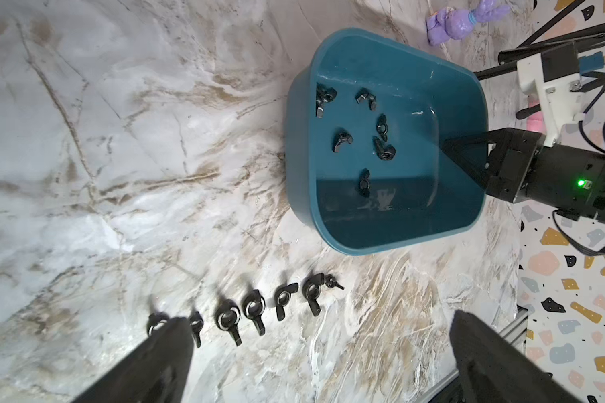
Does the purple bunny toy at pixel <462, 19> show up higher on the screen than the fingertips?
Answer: Yes.
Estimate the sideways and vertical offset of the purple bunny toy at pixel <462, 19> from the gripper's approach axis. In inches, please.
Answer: The in-plane displacement from the gripper axis to the purple bunny toy at pixel <462, 19> amounts to 7 in right and 4 in up.
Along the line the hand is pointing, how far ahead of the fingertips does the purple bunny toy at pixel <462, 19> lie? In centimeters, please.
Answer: Moving straight along its axis, the tool tip reaches the level of the purple bunny toy at pixel <462, 19> after 31 cm.
